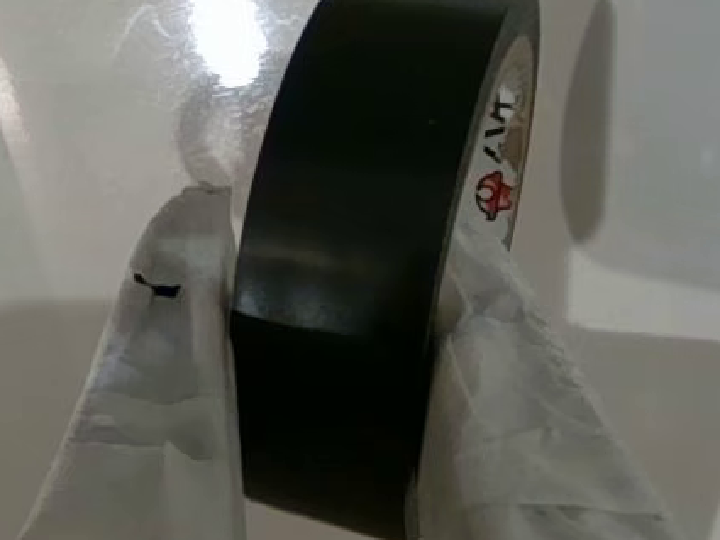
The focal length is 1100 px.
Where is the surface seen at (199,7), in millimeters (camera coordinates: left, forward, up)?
(33, 219, 53)

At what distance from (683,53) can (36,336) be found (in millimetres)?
153

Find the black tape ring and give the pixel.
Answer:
(371, 231)

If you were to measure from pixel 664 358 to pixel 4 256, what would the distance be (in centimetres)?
14.6

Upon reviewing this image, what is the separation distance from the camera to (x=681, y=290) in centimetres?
21.2

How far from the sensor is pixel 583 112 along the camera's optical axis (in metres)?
0.207

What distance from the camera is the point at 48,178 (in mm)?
241

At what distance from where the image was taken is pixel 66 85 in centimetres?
23.3

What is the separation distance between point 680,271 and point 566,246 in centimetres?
2.1

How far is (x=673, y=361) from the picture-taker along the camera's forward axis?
0.712 feet

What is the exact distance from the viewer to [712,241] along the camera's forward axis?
208mm

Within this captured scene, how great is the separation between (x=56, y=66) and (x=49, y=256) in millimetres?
44

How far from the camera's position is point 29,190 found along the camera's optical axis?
24.3cm

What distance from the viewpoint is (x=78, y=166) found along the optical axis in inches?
9.38

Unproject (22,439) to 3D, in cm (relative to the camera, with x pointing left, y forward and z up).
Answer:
(8.4, 26.4, -4.2)
